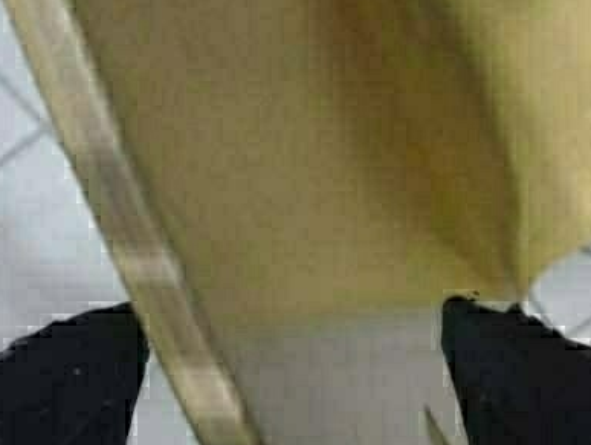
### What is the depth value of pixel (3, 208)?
947 millimeters

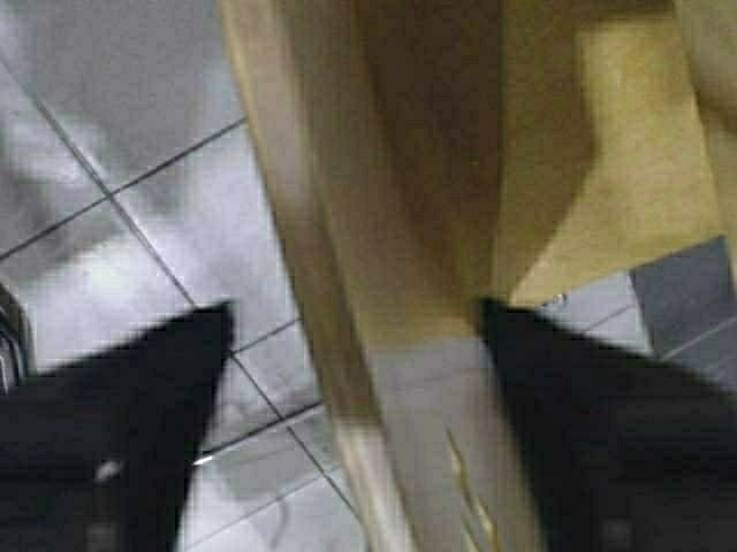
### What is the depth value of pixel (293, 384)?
1019 millimeters

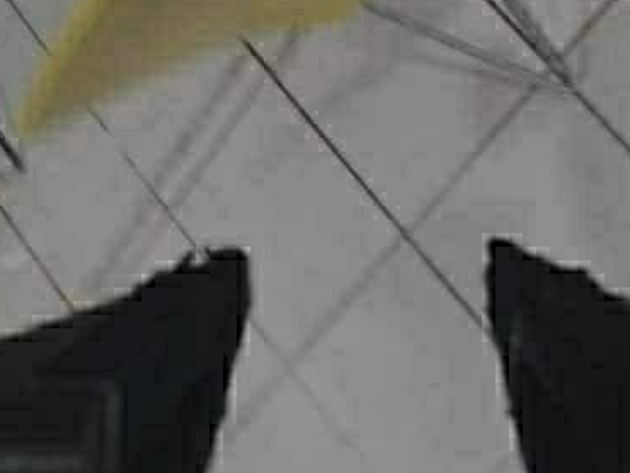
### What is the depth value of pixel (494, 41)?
1195 millimeters

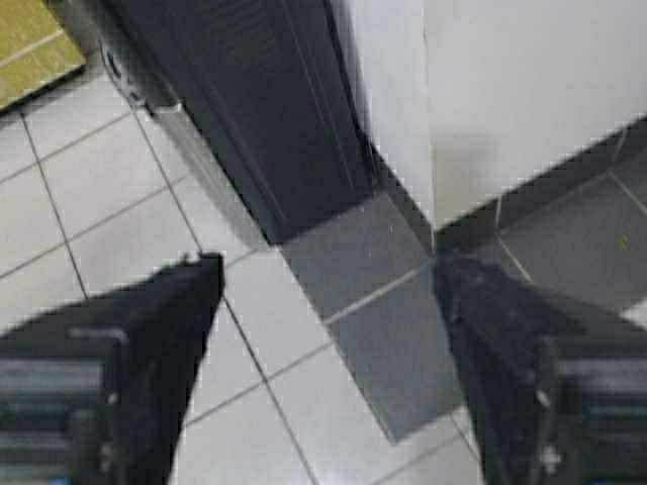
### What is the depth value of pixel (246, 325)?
1326 millimeters

